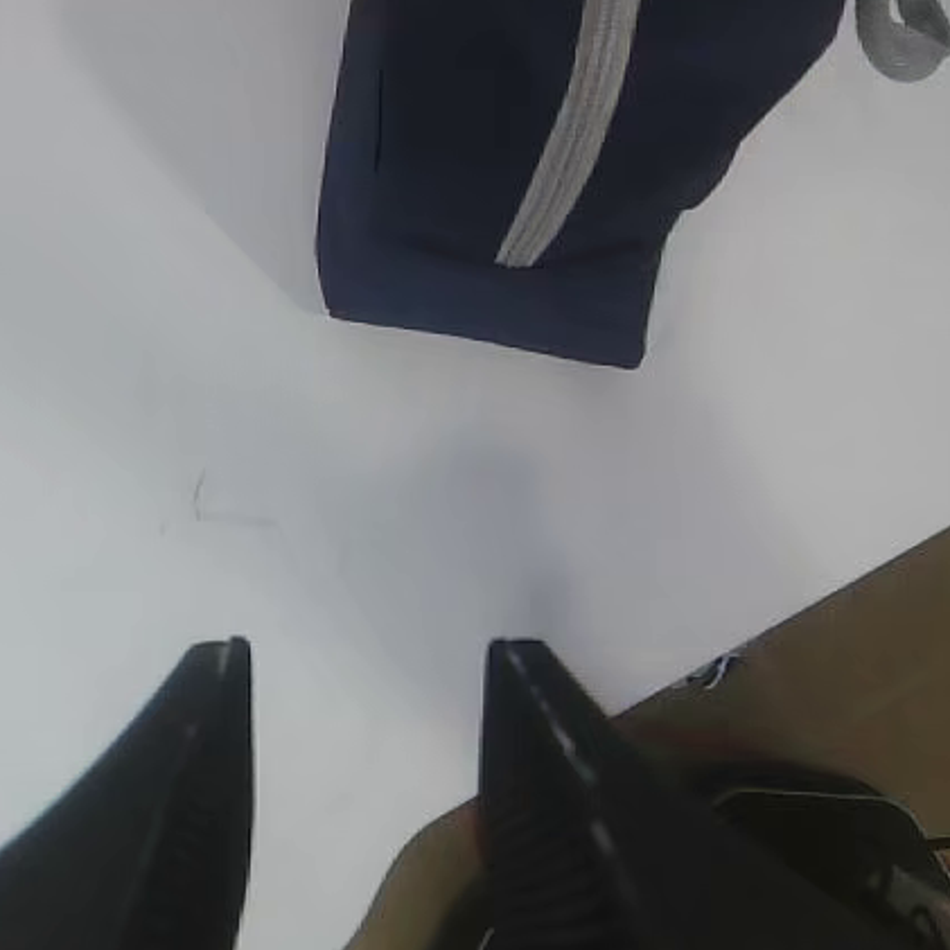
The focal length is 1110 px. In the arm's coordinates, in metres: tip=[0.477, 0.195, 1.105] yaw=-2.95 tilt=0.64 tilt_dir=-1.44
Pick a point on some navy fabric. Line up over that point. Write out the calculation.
Navy fabric: pixel (748, 44)
Going straight down, the gripper lands at: (318, 734)
Error right in the picture ~ 0.121 m
Error up in the picture ~ 0.198 m
Picture right, in the arm's axes = (cos(yaw), sin(yaw)) = (cos(-2.95), sin(-2.95)) = (-0.982, -0.190)
Picture up, in the arm's axes = (-sin(yaw), cos(yaw)) = (0.190, -0.982)
Move = error right * picture right + error up * picture up = 0.121 * (-0.982, -0.190) + 0.198 * (0.190, -0.982) = (-0.081, -0.217) m
Target = tip + move = (0.477, 0.195) + (-0.081, -0.217) = (0.396, -0.022) m
Distance to move = sqrt((-0.081)**2 + (-0.217)**2) = 0.232 m
Lined up already (within 0.02 m)? 0.232 >= 0.02, so no
